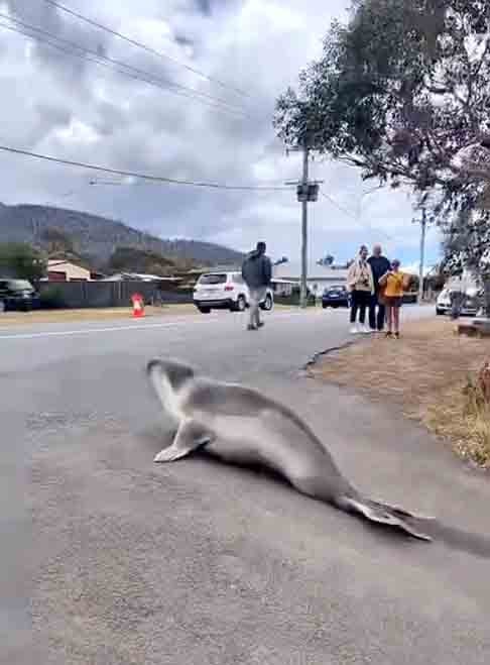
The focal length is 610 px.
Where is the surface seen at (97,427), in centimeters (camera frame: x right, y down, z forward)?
(-113, 73, 471)

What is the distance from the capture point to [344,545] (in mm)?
3355

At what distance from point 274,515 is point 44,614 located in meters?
1.43

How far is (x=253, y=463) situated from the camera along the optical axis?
4055mm

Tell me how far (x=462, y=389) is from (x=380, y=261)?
493 cm

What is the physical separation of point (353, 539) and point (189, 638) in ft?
4.07

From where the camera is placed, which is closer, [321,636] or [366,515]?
[321,636]

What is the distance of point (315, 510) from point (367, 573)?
0.61 meters

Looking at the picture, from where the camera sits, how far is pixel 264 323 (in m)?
14.9

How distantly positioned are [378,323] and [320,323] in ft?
9.51

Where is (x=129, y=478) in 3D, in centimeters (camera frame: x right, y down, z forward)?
(-72, 91, 382)

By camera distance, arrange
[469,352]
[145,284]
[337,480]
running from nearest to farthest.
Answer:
[337,480] < [469,352] < [145,284]

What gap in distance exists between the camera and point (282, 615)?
108 inches

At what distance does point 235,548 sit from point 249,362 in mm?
4836

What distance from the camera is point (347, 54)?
9.26m

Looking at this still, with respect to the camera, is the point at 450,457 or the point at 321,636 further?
the point at 450,457

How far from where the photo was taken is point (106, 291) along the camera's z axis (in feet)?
110

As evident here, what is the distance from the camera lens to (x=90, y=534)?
3170mm

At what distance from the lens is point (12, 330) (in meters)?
12.0

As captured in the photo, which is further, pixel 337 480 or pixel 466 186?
pixel 466 186

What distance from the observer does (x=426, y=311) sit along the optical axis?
27828mm

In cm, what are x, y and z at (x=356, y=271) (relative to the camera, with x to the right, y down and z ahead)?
(208, -113, 1145)

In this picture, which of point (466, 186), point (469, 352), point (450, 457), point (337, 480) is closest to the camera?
point (337, 480)
